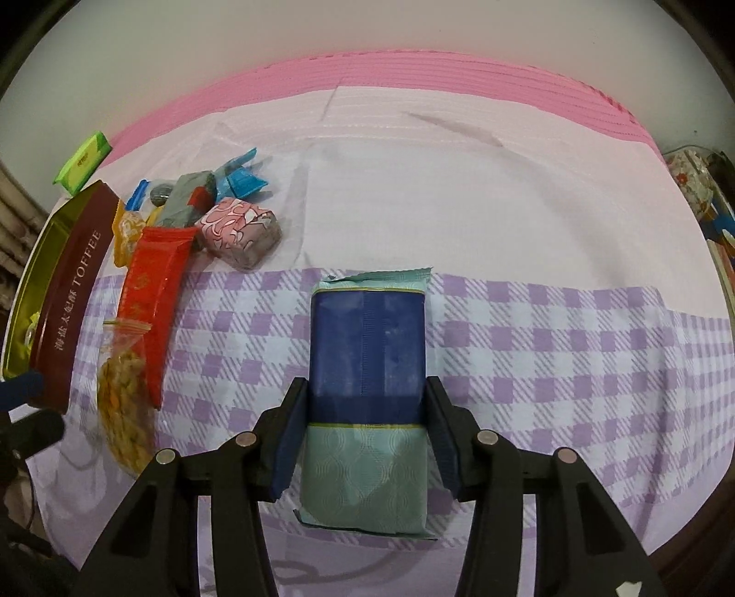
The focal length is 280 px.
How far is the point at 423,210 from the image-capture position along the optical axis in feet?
0.53

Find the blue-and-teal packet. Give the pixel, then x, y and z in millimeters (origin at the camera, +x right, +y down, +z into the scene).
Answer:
(367, 348), at (1, 15, 115)

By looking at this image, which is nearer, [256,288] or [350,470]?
[350,470]

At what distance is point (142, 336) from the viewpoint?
0.12m

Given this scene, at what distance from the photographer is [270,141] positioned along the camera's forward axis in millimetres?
209

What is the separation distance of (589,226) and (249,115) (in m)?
0.34

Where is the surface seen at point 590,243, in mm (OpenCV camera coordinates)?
(154, -47, 145)

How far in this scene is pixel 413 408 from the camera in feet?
0.35

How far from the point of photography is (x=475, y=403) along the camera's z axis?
0.12 meters

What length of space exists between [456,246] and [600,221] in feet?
0.42

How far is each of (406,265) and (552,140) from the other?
215 millimetres

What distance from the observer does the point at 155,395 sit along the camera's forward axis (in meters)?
0.13

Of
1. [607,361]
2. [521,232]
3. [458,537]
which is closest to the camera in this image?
[458,537]

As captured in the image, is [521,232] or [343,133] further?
[343,133]

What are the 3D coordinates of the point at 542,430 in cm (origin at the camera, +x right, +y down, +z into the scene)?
(8.6, 5.8, 11.0)

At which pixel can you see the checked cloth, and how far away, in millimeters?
[551,348], 125 millimeters

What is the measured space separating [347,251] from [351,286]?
1.41 inches

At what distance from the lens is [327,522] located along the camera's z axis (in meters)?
0.09

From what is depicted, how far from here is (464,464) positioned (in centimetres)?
6.9
